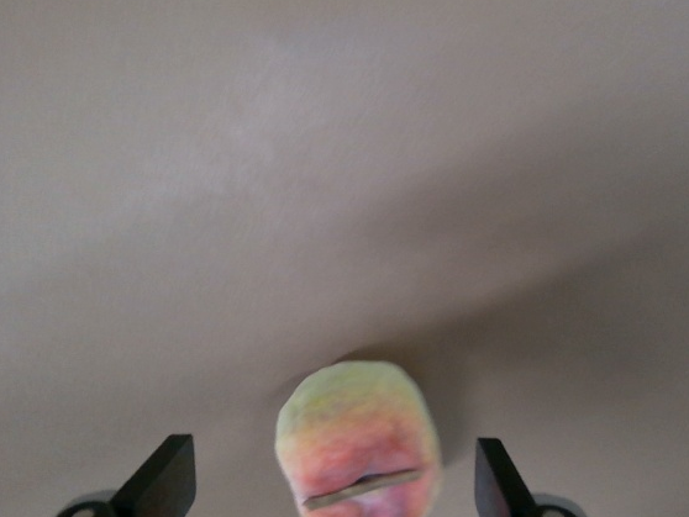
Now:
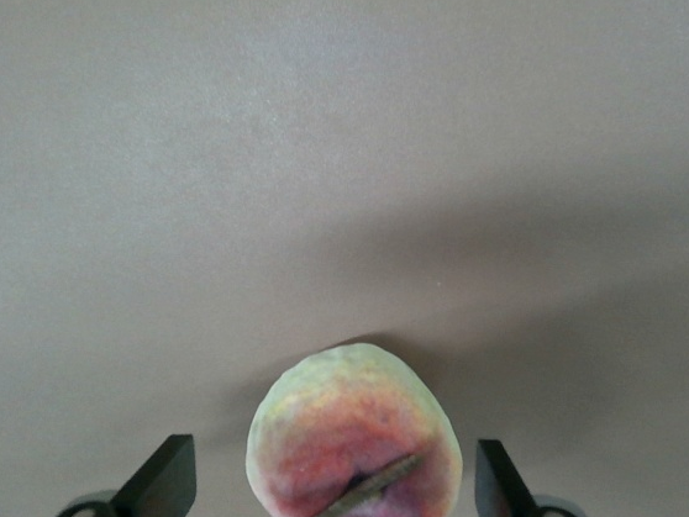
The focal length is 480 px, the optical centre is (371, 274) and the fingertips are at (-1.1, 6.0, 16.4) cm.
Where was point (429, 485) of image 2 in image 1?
[416, 493]
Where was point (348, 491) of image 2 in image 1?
[359, 483]
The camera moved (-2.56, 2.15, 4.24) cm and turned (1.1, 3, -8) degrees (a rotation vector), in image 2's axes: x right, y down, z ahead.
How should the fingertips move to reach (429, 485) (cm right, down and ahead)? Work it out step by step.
Match in image 1: (416, 493)
Lens distortion: small
Without the rotation = (416, 493) rotated by (-1.1, -3, 8) degrees = (359, 506)
Disparity in x = 359 - 429 = -70 px
Pixels from centre = 359 - 371 = -12 px
Depth = (focal length * move right - pixels from centre * move ahead) / disparity = (480 * (-2.56) - (-12) * 4.24) / (-70) = (-1228.8 - (-50.88)) / (-70) = -1177.92 / (-70) = 16.8 cm
Right of the camera = (x - centre x) * depth / focal length = (429 - 371) * 16.8 / 480 = 2.0 cm
Down from the camera = (y - centre y) * depth / focal length = (485 - 274) * 16.8 / 480 = 7.4 cm
Offset = (right, down, depth) - fingertips = (2.0, 7.4, 16.8) - (-1.1, 6.0, 16.4) = (3.1, 1.4, 0.4) cm
Is that point where the fingertips would close? maybe
